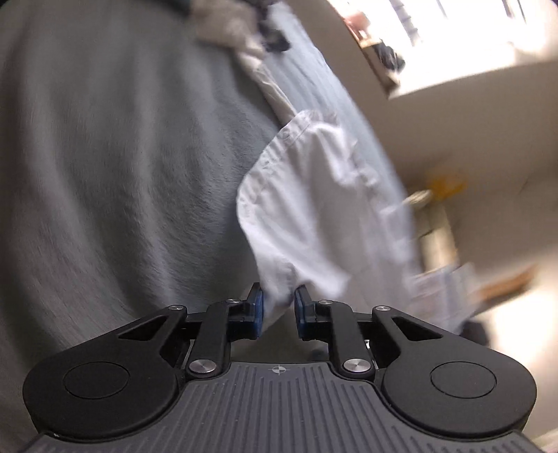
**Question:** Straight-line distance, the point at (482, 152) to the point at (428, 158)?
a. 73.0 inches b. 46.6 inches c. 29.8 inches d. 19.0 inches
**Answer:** d

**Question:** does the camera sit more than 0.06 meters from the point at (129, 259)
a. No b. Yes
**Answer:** b

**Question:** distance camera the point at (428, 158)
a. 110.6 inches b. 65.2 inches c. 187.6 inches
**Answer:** b

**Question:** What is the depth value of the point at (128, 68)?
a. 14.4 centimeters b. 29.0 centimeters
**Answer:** a

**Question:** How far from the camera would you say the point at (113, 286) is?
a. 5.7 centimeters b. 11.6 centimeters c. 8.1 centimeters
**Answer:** b

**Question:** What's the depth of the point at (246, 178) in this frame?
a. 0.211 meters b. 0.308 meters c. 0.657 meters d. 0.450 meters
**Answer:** a

